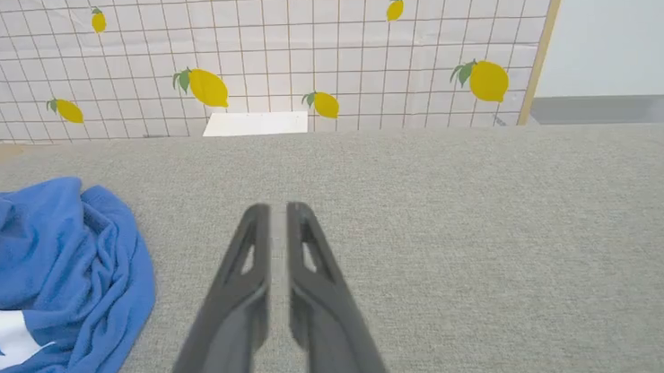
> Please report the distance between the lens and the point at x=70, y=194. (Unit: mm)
around 286 millimetres
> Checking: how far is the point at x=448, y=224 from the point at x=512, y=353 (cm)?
around 10.3 centimetres
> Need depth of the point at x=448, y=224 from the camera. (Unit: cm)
around 32.6 centimetres
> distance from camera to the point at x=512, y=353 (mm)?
around 245 millimetres
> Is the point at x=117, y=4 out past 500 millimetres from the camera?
yes
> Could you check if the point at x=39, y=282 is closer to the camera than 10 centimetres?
no
